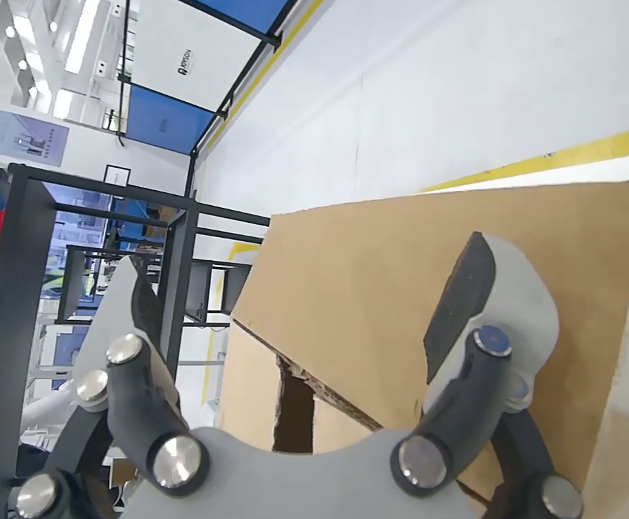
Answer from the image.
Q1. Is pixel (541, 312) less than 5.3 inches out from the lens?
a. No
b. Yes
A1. b

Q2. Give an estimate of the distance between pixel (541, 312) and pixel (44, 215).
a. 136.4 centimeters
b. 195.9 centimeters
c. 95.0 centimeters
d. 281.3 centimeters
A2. c

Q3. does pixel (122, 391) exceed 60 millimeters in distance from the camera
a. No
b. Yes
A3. b

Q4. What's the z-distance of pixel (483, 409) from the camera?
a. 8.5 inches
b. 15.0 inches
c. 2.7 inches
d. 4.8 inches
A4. c

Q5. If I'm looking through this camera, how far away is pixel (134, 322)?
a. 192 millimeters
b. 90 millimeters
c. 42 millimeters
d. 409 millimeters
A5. b

